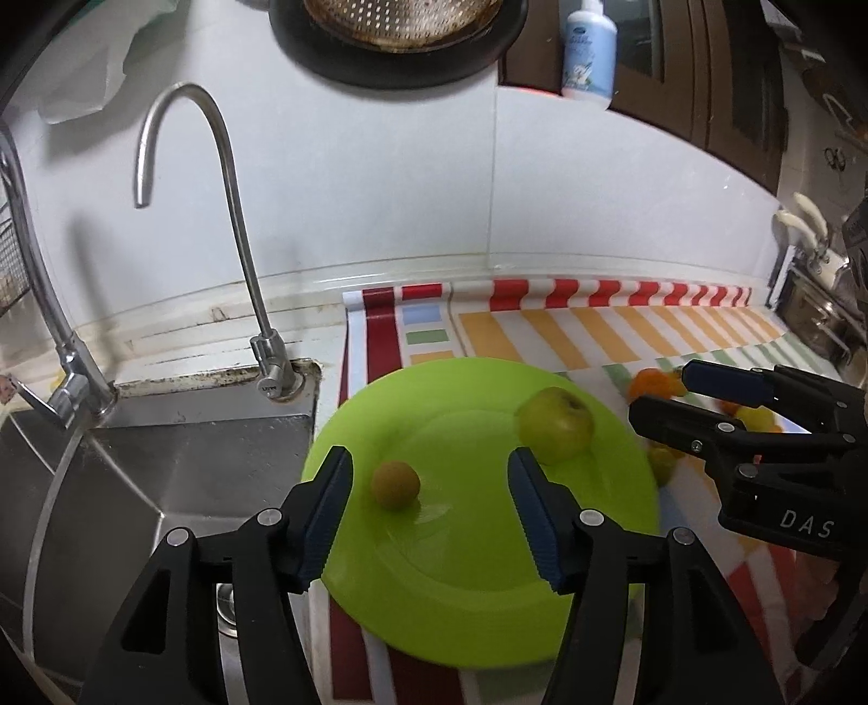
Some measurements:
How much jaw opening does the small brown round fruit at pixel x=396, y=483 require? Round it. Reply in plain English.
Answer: Around 0.03m across.
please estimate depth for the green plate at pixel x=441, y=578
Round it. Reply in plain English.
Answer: The depth is 0.15m.
